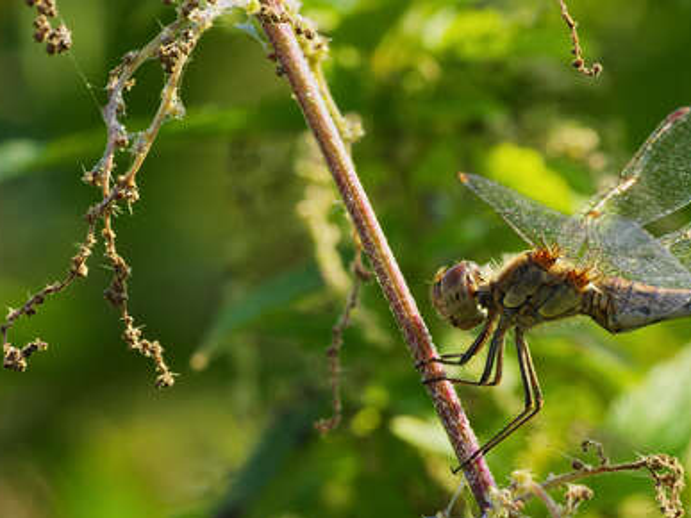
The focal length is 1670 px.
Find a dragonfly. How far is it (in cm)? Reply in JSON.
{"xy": [634, 256], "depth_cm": 14.5}
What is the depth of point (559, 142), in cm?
17.1
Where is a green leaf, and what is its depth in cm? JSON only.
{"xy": [258, 308], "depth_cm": 14.5}
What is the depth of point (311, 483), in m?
0.150
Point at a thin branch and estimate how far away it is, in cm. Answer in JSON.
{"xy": [338, 343], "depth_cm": 12.0}
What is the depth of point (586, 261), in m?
0.144
